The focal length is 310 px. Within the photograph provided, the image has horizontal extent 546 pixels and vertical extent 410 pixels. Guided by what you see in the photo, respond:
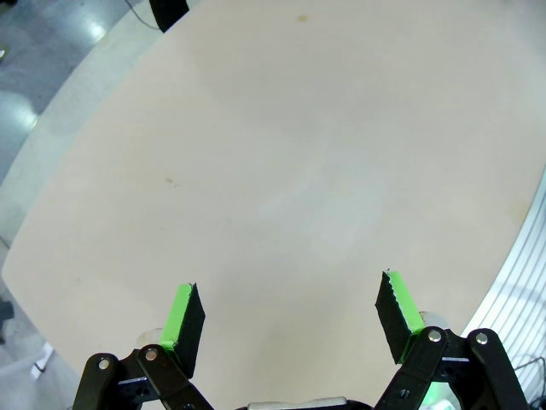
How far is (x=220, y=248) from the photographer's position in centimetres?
37.2

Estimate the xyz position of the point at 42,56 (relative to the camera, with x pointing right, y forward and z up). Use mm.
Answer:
(-1557, 1481, 1030)

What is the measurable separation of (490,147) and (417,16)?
0.790ft

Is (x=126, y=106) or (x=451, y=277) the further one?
(x=126, y=106)

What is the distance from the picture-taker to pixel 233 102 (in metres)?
0.392

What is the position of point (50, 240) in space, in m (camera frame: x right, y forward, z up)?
(-0.335, 0.382, -0.047)

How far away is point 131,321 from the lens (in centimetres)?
36.5

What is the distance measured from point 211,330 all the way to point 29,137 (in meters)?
1.848

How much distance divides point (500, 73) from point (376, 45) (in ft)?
0.762

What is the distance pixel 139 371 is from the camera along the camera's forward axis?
0.285 ft

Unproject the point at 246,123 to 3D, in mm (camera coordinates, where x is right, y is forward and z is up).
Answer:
(-33, 388, 111)

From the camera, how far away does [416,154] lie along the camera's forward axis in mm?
375

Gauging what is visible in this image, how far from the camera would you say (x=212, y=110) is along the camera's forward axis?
39.2 cm

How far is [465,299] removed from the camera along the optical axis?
0.351m

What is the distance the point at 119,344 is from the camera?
1.185 ft

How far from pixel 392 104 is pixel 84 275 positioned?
1.605 ft

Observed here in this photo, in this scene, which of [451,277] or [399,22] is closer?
[451,277]

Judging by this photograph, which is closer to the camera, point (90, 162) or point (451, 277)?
point (451, 277)

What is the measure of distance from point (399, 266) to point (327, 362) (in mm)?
150

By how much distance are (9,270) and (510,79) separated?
913 mm

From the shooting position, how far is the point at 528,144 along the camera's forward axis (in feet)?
1.214
